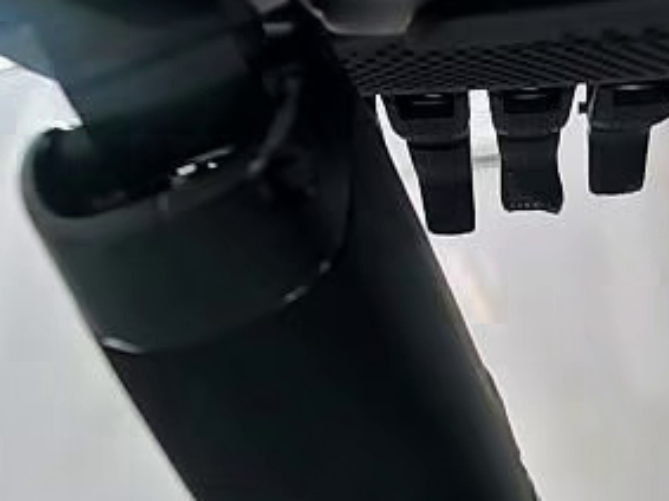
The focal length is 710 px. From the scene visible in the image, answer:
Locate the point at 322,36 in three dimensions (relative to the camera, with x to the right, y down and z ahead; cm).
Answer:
(-0.1, -1.8, 6.3)

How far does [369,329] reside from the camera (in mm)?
67

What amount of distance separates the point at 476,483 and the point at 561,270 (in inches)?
22.02

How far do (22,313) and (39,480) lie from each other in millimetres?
173

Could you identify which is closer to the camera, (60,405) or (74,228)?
(74,228)

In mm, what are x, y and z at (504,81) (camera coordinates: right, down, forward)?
(19, -19, 77)

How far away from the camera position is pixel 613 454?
52.5 centimetres

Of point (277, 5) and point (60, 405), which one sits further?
point (60, 405)

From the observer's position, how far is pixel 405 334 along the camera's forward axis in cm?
6.9

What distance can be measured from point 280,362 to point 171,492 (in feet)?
1.92

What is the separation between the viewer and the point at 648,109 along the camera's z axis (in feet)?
0.37

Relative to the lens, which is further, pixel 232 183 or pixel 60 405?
pixel 60 405

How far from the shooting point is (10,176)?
32.91 inches

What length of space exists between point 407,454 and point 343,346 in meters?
0.01

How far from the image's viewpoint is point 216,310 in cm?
6.4

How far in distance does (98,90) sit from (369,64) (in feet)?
0.08

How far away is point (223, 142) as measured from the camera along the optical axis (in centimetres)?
6.2

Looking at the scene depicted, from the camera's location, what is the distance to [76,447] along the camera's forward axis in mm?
655

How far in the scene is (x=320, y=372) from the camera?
6.7 cm

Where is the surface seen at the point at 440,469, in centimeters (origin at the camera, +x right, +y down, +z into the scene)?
(1.1, 2.3, 7.3)
